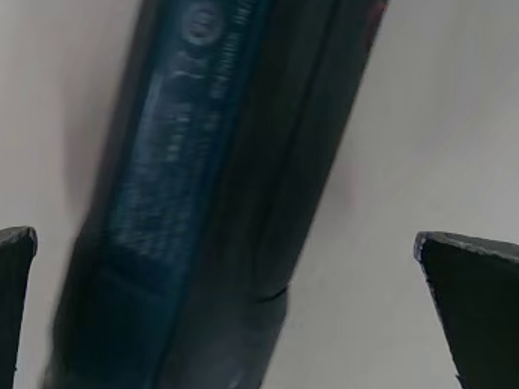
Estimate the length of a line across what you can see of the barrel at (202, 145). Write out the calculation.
Physical span ≈ 3.3 cm
Edge pixels: (110, 123), (329, 177)
Span in pixels = √((329 − 110)² + (177 − 123)²) = 226 px
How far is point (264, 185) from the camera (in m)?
0.081
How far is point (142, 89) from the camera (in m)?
0.080
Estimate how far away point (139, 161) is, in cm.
8.1
